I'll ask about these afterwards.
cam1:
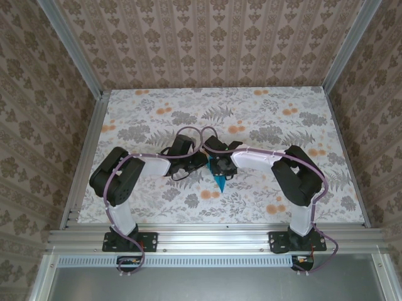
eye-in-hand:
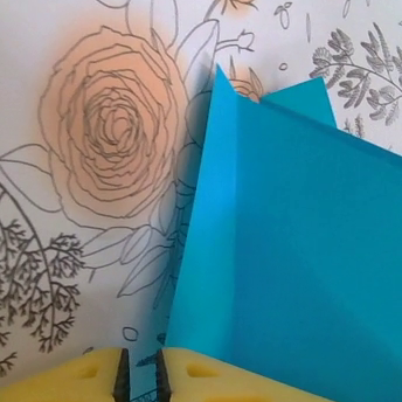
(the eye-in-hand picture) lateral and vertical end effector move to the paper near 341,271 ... 5 cm to the right, then 1 cm up.
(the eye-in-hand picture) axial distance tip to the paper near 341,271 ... 2 cm.
